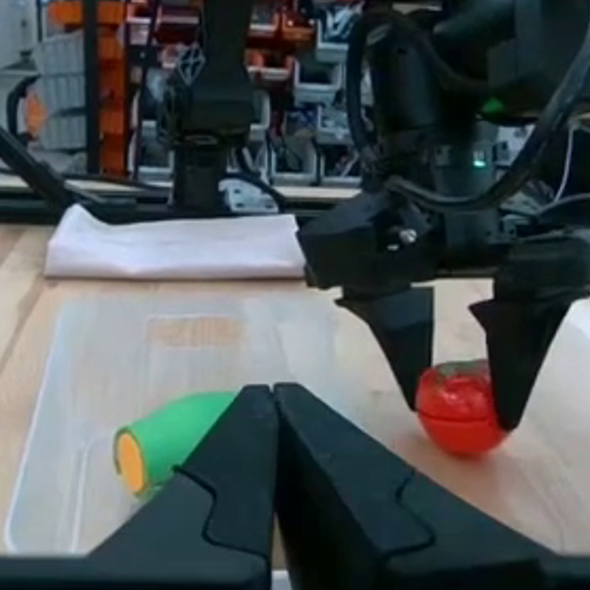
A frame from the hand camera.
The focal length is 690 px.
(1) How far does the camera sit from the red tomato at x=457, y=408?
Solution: 13.9 in
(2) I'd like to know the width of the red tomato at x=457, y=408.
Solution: 1.5 in
